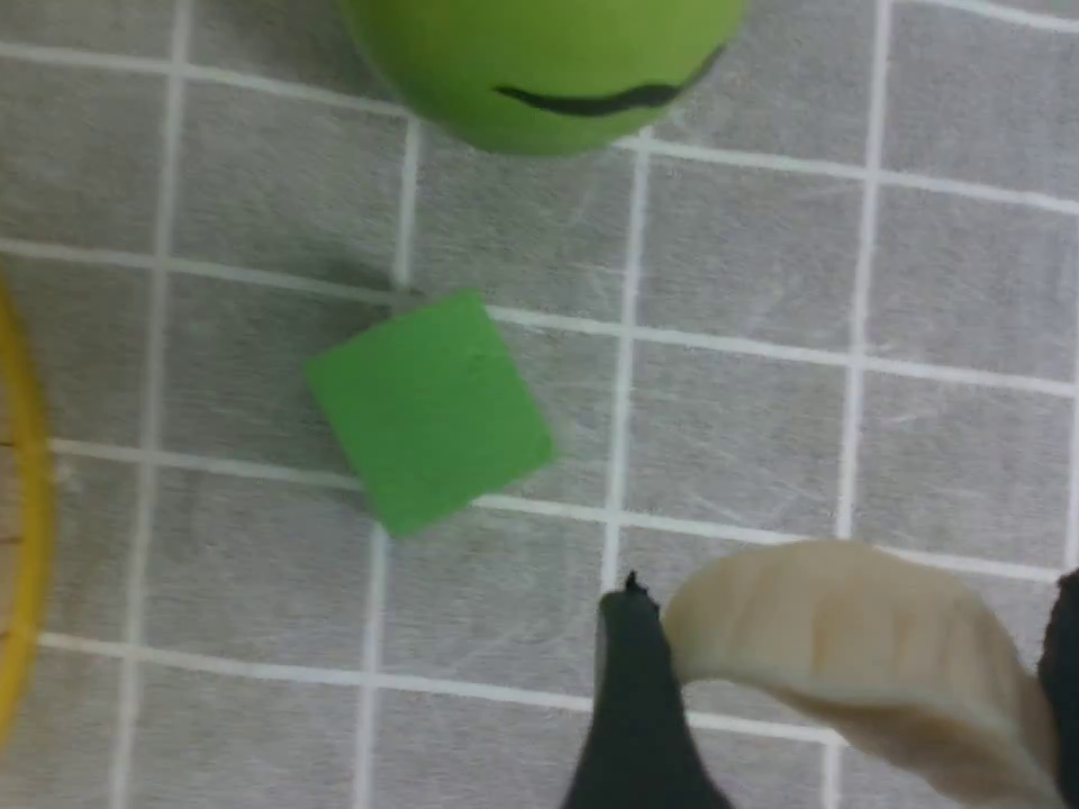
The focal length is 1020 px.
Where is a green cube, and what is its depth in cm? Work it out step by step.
Pixel: (418, 389)
Endpoints: (385, 323), (475, 497)
Size in pixels = √((475 − 385)² + (497 − 323)²) = 196 px
True size ≈ 3.4 cm
Distance = focal length × true size ÷ size in pixels = 1020 × 3.4 ÷ 196 = 17.7 cm
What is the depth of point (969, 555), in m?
0.22
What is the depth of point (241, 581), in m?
0.21
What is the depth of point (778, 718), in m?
0.21
